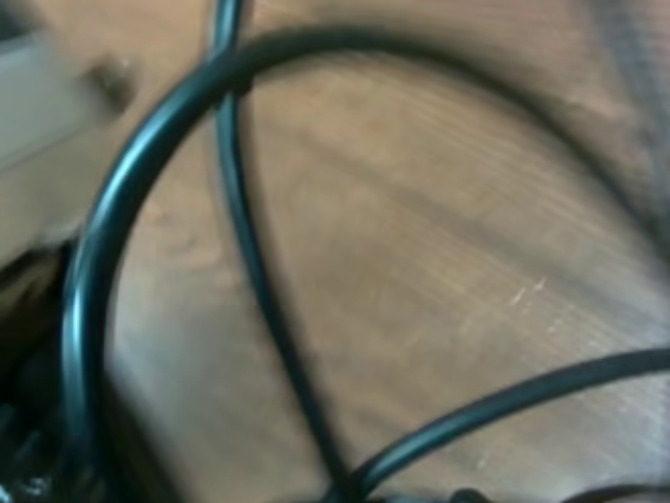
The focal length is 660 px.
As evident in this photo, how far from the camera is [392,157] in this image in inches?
14.29

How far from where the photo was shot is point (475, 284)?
1.042 ft

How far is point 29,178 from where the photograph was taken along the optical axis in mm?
78

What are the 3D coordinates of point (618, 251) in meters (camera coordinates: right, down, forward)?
(0.115, 0.000, 0.290)

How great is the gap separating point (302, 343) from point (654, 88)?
0.658ft

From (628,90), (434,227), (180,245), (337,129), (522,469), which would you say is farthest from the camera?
(180,245)

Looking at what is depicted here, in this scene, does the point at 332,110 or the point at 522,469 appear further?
the point at 332,110

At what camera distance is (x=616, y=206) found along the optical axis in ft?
0.968

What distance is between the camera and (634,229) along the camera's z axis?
0.946ft

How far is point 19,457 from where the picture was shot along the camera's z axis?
0.113 metres

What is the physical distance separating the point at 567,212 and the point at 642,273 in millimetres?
41

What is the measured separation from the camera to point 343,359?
342mm

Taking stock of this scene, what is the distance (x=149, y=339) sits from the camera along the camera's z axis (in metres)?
0.422

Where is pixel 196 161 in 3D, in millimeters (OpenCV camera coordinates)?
(-96, -61, 448)

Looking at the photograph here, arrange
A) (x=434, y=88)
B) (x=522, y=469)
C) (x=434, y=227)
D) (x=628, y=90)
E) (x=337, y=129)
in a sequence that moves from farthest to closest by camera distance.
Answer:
(x=337, y=129) → (x=434, y=88) → (x=434, y=227) → (x=628, y=90) → (x=522, y=469)

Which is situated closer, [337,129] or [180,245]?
[337,129]

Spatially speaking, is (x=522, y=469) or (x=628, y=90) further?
(x=628, y=90)

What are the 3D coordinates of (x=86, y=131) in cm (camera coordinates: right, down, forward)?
(-3.4, -1.7, 8.8)

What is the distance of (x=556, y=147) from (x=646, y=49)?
0.054m

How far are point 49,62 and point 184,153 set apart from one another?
1.244ft

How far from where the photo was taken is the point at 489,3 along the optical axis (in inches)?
14.16

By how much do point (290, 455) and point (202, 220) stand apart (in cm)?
16.6

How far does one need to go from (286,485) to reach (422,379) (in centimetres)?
9.2
